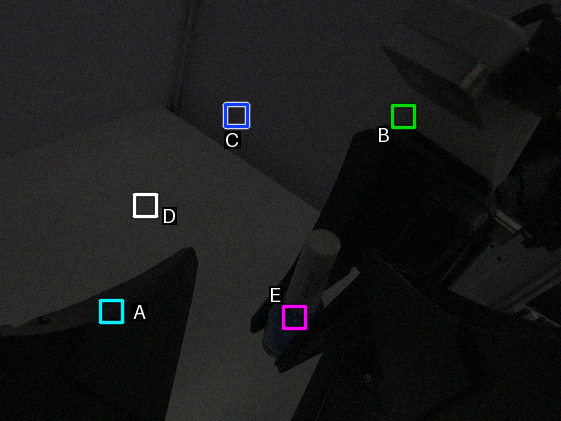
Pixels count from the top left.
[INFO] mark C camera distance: 919 millimetres
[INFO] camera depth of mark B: 169 millimetres
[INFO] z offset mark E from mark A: 91 millimetres
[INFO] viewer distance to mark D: 693 millimetres
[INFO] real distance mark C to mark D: 368 millimetres
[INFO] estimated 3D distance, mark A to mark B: 152 millimetres
